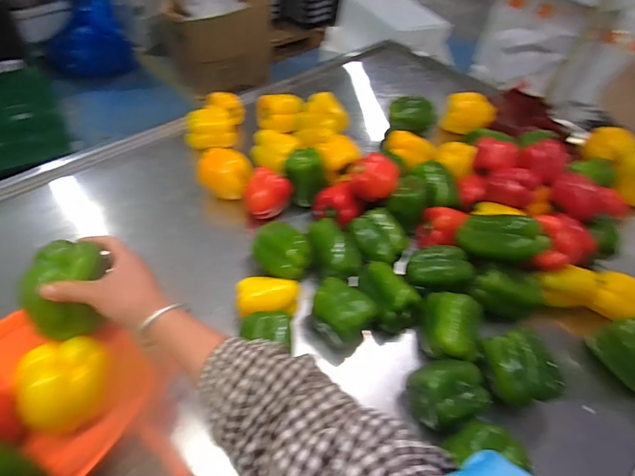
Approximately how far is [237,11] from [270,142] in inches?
70.10

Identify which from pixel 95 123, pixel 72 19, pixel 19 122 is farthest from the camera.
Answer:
pixel 72 19

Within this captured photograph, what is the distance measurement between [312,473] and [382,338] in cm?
39.1

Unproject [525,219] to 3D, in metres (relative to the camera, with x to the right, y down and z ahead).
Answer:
(0.338, -0.030, 0.628)

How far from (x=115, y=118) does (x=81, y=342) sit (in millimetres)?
1891

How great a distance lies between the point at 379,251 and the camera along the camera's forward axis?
650 millimetres

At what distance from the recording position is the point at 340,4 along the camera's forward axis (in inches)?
71.41

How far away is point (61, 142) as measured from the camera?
1787mm

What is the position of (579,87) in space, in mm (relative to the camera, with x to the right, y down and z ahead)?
(799, -462, 1190)

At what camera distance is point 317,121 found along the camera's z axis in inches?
32.78

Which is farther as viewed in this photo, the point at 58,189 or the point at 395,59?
the point at 395,59

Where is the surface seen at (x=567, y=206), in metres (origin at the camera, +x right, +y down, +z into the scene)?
(0.472, -0.061, 0.736)

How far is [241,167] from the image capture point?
725mm

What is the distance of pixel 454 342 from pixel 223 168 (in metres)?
0.512

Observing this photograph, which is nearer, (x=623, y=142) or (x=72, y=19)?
(x=623, y=142)

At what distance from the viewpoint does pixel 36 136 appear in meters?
1.691

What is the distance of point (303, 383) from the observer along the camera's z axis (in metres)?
0.296

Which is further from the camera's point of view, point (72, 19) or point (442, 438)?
point (72, 19)

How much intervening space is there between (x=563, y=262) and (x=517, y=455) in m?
0.313

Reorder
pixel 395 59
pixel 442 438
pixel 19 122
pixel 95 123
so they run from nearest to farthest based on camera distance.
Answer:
1. pixel 442 438
2. pixel 395 59
3. pixel 19 122
4. pixel 95 123

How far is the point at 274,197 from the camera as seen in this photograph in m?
0.694

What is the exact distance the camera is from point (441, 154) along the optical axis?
841 mm

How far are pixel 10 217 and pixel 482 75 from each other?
57.19 inches
